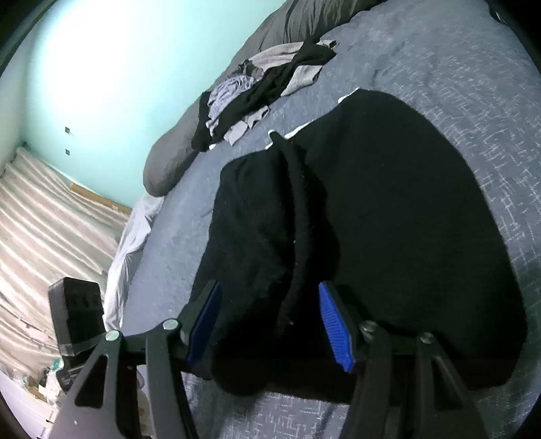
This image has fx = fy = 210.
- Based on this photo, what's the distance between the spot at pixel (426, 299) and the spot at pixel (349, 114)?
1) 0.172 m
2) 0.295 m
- 1
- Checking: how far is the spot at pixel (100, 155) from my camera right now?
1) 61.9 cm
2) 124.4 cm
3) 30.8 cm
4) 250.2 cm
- 2
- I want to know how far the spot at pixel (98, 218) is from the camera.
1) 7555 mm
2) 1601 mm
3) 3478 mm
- 2
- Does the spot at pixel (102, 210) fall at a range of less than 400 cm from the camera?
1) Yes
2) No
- 1
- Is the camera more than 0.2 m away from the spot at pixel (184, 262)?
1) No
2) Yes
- 2
